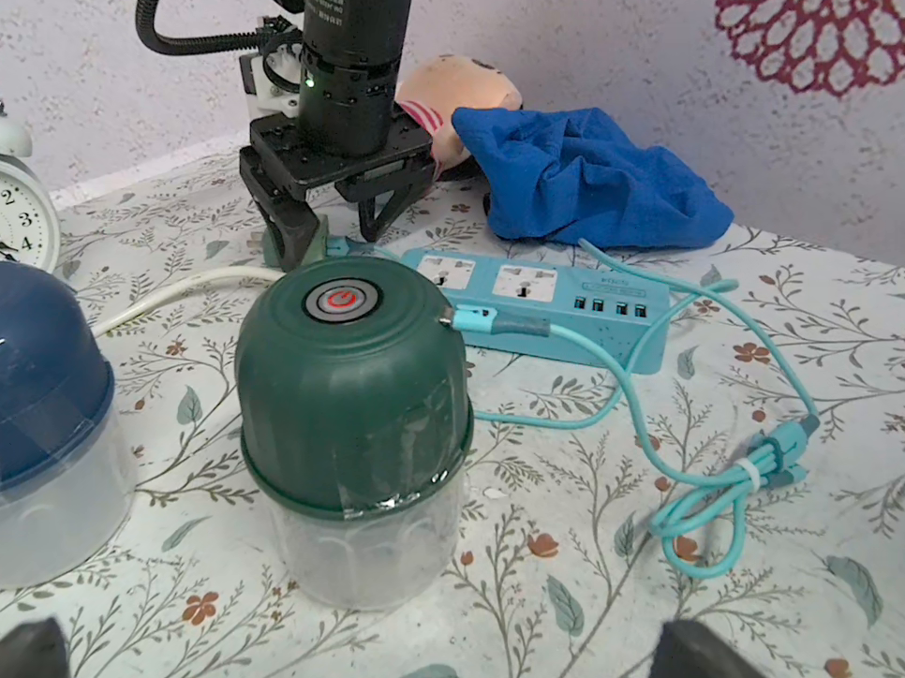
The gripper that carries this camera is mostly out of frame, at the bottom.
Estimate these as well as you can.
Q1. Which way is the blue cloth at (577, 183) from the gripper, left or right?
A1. Right

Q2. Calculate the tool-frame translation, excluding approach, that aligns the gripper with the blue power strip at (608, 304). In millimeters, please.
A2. 130 millimeters to the right, then 73 millimeters down

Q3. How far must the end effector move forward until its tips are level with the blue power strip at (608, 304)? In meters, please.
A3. 0.248 meters

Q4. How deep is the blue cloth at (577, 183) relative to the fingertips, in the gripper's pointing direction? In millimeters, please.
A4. 373 millimeters

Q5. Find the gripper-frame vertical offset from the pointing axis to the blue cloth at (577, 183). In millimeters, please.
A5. 46 millimeters down

